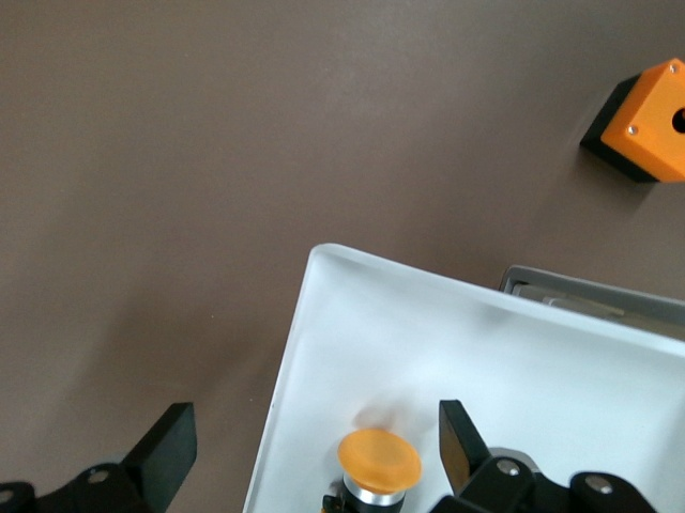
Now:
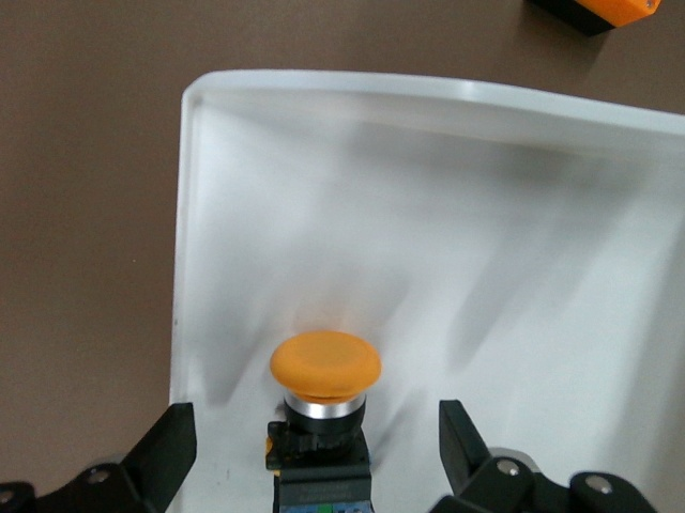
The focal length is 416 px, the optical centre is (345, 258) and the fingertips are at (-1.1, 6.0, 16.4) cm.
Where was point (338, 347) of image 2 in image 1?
[391, 448]
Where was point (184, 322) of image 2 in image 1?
[278, 404]
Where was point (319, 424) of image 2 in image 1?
[367, 508]
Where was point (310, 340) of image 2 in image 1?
[369, 435]
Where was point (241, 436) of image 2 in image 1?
[300, 502]
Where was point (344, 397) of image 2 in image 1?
[388, 491]
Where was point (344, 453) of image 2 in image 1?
out of view
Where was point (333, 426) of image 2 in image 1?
[378, 510]
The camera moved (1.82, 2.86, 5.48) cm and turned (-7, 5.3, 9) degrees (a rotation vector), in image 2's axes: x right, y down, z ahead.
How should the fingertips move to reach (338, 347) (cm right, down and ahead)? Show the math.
In image 1: (391, 448)
Lens distortion: small
Without the rotation = (391, 448) rotated by (7, -5.3, -9) degrees = (375, 382)
Shift in x = 375 - 338 = 37 px
Pixels from centre = 375 - 345 = 30 px
Depth = (focal length · move right - pixels from centre · move ahead) / shift = (416 · 1.82 - 30 · 5.48) / 37 = (757.12 - 164.4) / 37 = 592.72 / 37 = 16.0 cm
Right of the camera = (x - centre x) · depth / focal length = (338 - 345) · 16.0 / 416 = -0.3 cm
Down from the camera = (y - centre y) · depth / focal length = (347 - 258) · 16.0 / 416 = 3.4 cm
From the fingertips = (right, down, depth) - fingertips = (-0.3, 3.4, 16.0) - (-1.1, 6.0, 16.4) = (0.8, -2.6, -0.4) cm
Between the fingers? no
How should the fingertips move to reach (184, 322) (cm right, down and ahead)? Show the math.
In image 1: (278, 404)
Lens distortion: small
Without the rotation = (278, 404) rotated by (7, -5.3, -9) degrees = (261, 362)
Shift in x = 261 - 184 = 77 px
Pixels from centre = 261 - 345 = -84 px
Depth = (focal length · move right - pixels from centre · move ahead) / shift = (416 · 1.82 - (-84) · 5.48) / 77 = (757.12 - (-460.32)) / 77 = 1217.44 / 77 = 15.8 cm
Right of the camera = (x - centre x) · depth / focal length = (184 - 345) · 15.8 / 416 = -6.1 cm
Down from the camera = (y - centre y) · depth / focal length = (322 - 258) · 15.8 / 416 = 2.4 cm
From the fingertips = (right, down, depth) - fingertips = (-6.1, 2.4, 15.8) - (-1.1, 6.0, 16.4) = (-5.0, -3.6, -0.6) cm
Between the fingers? no
